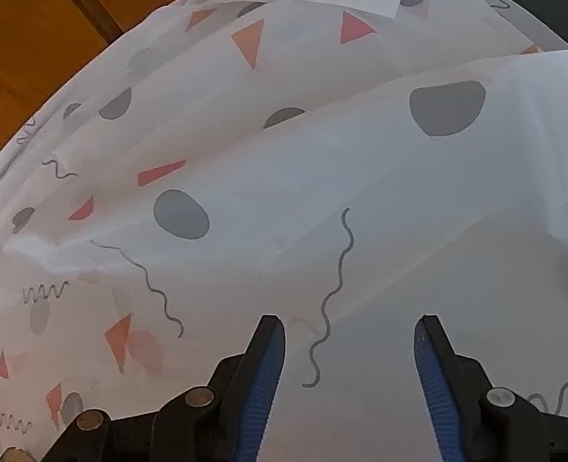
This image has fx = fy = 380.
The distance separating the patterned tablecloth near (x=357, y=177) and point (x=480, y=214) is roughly 5.9 cm.
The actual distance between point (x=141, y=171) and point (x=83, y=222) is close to 5.3 cm.
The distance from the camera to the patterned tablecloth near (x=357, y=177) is 15.5 cm.
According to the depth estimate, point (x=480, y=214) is 15.4 cm from the camera.
